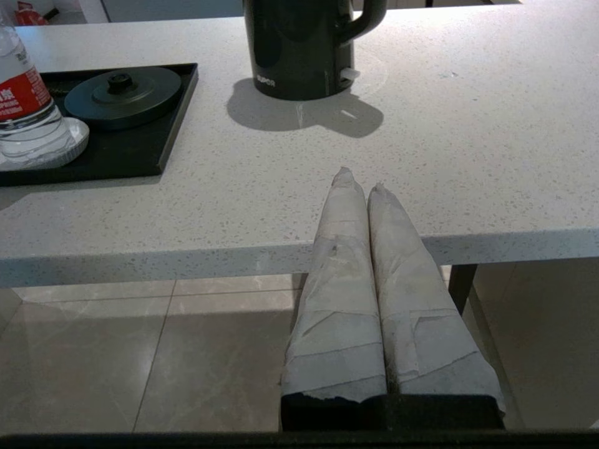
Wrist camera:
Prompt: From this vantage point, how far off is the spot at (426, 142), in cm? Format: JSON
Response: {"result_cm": 38.8}

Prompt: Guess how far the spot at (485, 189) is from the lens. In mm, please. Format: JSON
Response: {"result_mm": 335}

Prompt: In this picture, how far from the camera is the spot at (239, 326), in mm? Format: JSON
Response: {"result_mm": 1173}

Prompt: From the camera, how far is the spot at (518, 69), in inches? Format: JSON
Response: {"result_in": 18.9}

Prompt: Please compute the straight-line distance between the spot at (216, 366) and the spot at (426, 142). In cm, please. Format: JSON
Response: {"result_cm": 91.3}

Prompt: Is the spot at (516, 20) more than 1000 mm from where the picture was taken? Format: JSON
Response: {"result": false}

